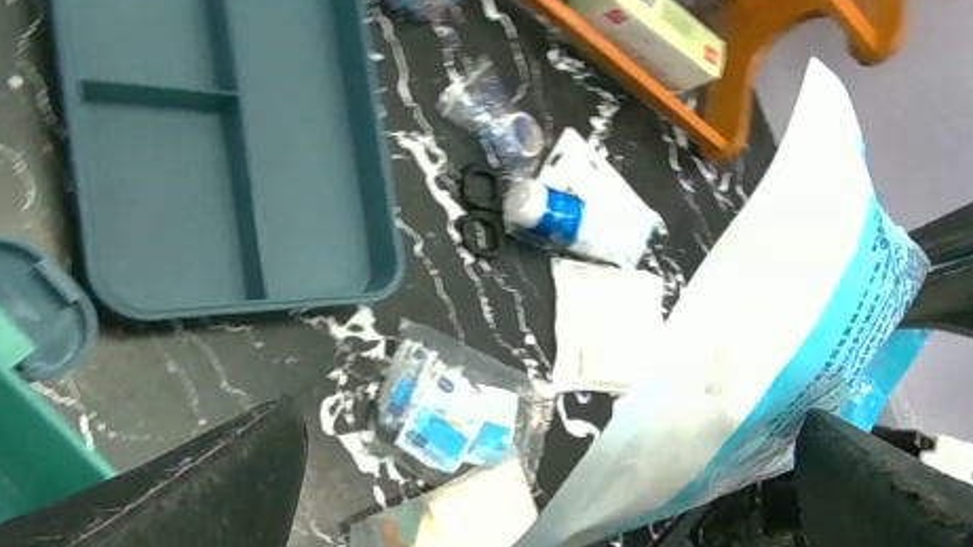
**The dark blue divided tray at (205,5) on the left side of the tool? Write 1 for yes and 0 for no.**
1

**Given the gripper's current pointing direction, how far ahead of the fingertips is the dark blue divided tray?**
Approx. 31.1 cm.

